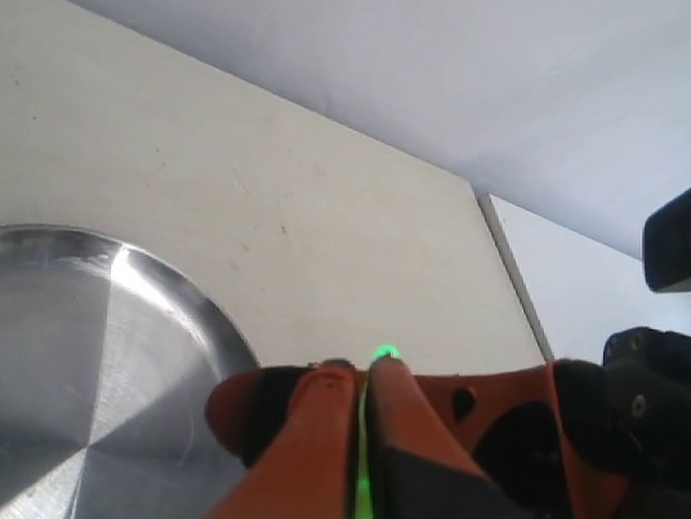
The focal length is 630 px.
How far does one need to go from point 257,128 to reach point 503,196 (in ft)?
1.31

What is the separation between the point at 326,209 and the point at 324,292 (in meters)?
0.09

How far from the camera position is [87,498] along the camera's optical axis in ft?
1.04

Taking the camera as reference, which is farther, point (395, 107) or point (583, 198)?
point (583, 198)

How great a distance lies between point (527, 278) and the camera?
74.7cm

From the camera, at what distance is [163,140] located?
1.587 feet

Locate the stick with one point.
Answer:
(362, 501)

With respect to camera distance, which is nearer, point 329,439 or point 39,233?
point 329,439

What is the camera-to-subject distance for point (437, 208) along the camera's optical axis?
73.9 centimetres

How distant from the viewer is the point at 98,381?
0.35 metres

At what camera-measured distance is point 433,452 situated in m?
0.09

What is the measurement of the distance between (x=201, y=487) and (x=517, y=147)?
1.831 ft

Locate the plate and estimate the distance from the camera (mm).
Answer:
(32, 386), 332 mm

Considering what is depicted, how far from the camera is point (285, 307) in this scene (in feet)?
1.60

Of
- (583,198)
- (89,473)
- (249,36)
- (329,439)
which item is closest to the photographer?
(329,439)

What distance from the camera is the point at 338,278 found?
1.800ft

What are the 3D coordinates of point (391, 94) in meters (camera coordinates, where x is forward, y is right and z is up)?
(0.649, 0.047, 0.170)

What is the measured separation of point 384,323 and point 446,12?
0.943ft

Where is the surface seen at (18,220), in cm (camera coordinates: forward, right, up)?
(36.9, -18.7, 2.3)
